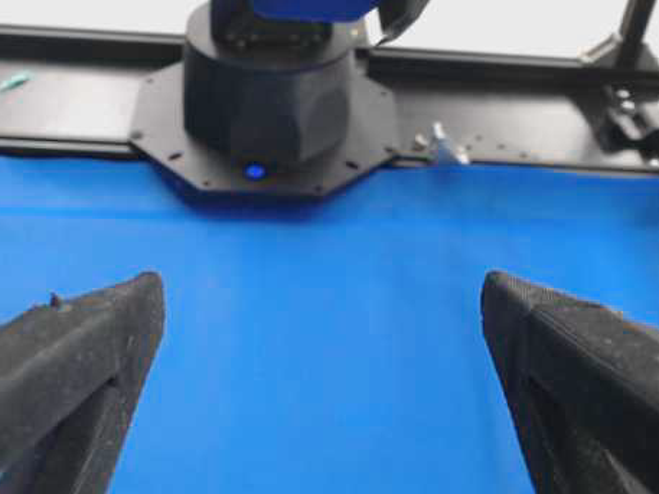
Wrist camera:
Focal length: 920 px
**Check whether the distance from the camera to the point at [150, 411] is below 100 cm.**
Yes

**The point at [505, 344] and the point at [518, 468]: which one is nearer to the camera?**
point at [505, 344]

**Is the point at [266, 398] or is the point at [366, 149] the farther one from the camera?**
point at [366, 149]

